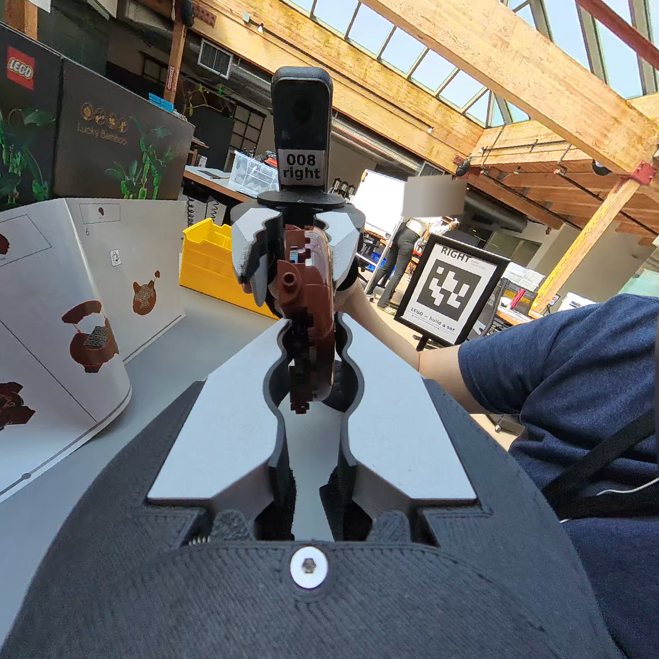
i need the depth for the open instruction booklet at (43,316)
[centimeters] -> 24.3 cm
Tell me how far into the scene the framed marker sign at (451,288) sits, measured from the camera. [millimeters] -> 1024 mm
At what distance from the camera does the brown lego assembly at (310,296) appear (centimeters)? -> 11.4 cm
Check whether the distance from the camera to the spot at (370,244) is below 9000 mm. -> yes
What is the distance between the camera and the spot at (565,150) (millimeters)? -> 5254 mm
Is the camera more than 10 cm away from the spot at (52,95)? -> yes
